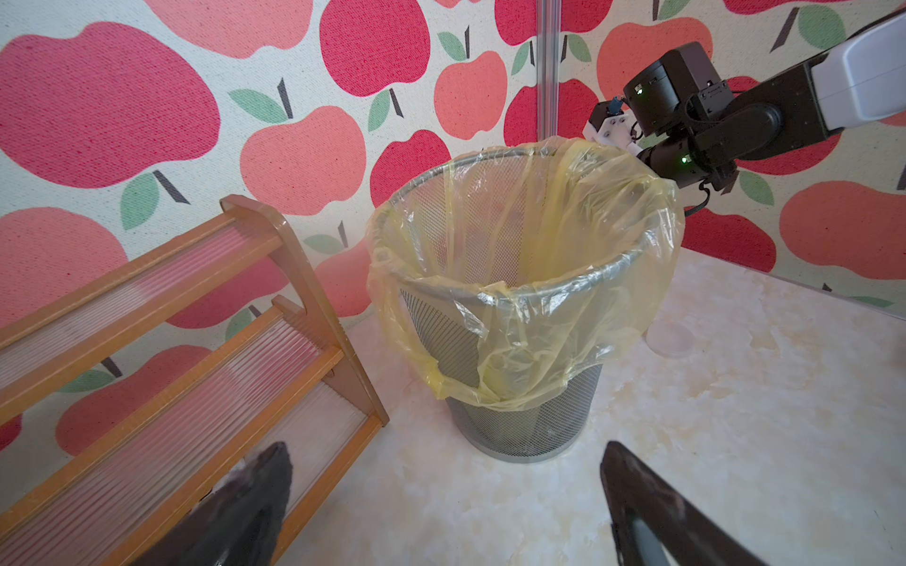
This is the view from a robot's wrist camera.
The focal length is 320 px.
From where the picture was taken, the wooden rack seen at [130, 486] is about 270 millimetres away.
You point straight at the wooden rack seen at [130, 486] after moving 270 millimetres left and 183 millimetres down.
